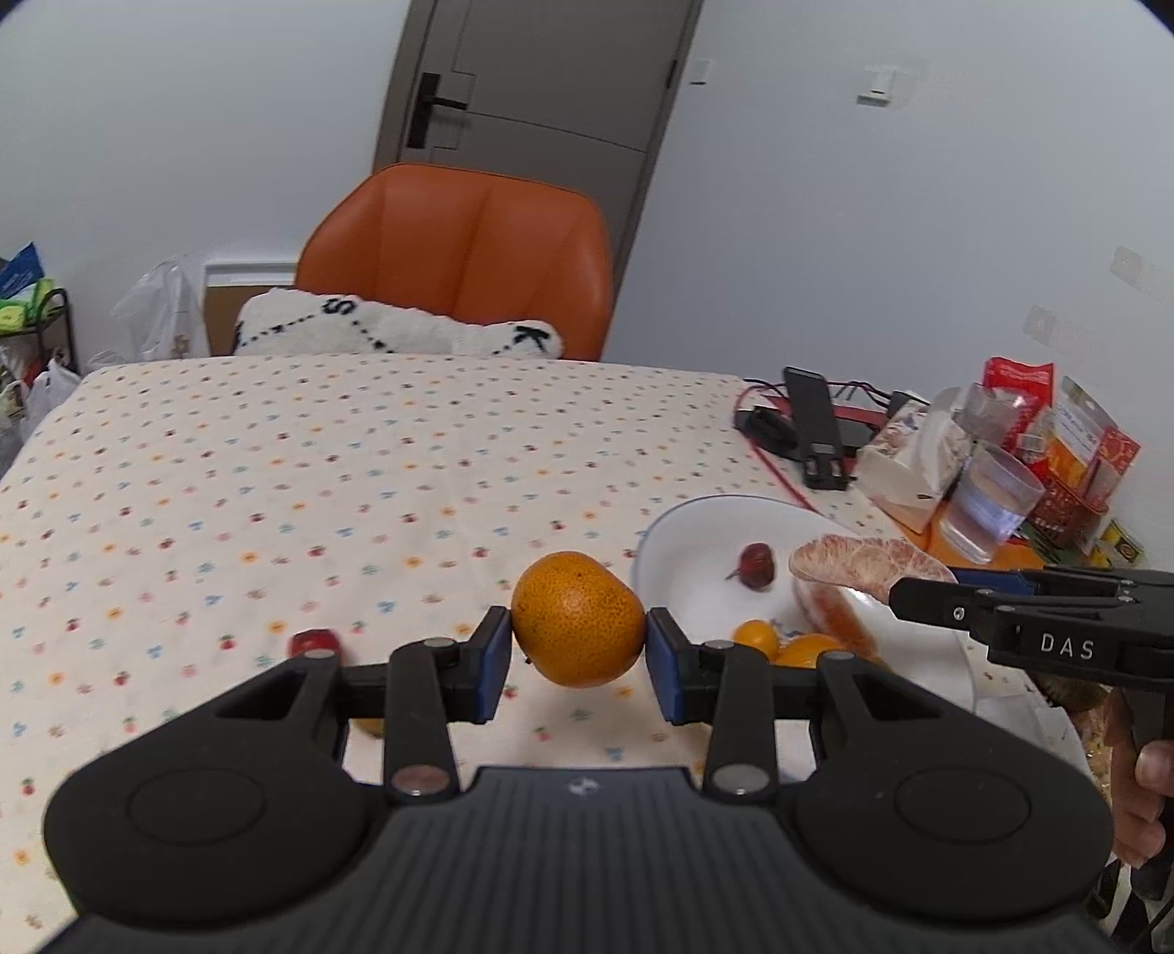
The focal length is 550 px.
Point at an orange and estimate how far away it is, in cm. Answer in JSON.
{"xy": [577, 621], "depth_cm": 14.0}
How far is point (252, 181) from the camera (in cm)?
116.7
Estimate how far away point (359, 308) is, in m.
0.68
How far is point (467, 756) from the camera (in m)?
0.19
